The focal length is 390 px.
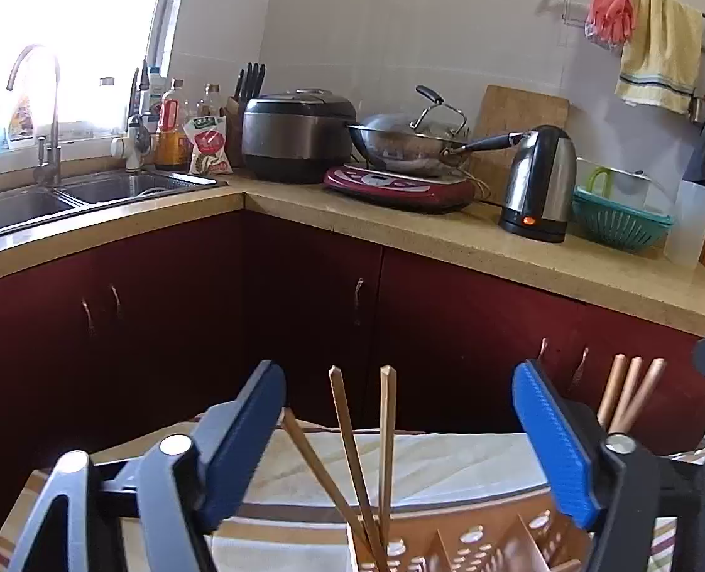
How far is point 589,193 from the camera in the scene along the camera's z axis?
752 millimetres

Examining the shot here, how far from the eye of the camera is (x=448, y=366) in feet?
2.285

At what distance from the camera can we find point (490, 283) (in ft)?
2.001

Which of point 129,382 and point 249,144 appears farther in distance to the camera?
point 249,144

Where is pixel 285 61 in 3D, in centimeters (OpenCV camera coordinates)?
(-28.9, -87.9, 133.2)

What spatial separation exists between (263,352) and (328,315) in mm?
262

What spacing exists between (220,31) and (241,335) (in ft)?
3.688

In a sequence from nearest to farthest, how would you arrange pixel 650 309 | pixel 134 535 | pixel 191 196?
pixel 134 535 < pixel 650 309 < pixel 191 196

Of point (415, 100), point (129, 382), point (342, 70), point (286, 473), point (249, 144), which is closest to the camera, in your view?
point (286, 473)

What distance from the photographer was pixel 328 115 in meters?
0.912

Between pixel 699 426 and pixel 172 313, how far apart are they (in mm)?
1086

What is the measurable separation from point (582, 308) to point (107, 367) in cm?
84.1

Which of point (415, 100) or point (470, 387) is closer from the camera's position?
point (470, 387)

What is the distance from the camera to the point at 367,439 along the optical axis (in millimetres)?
472

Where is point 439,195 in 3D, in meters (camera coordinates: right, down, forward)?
(0.184, -0.193, 0.794)

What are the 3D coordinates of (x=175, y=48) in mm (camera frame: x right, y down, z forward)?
(-643, -802, 1054)

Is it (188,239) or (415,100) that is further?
(415,100)

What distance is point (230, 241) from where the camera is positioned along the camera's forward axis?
0.840 metres

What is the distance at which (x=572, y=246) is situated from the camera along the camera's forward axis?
0.703m

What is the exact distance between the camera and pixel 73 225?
19.74 inches

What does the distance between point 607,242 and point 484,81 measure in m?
0.610

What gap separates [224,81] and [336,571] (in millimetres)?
1513

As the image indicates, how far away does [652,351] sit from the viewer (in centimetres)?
50.1
